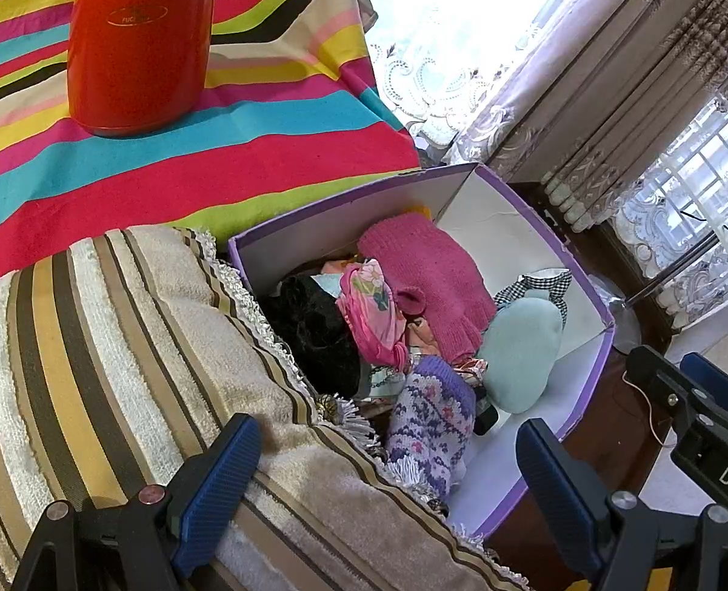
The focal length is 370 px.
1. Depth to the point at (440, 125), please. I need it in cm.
126 cm
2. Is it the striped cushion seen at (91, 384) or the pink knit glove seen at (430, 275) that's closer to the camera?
the striped cushion
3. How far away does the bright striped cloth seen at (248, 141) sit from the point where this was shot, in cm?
29 cm
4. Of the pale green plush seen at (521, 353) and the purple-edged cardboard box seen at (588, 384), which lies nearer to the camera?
the purple-edged cardboard box
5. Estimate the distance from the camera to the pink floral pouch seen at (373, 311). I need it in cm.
22 cm
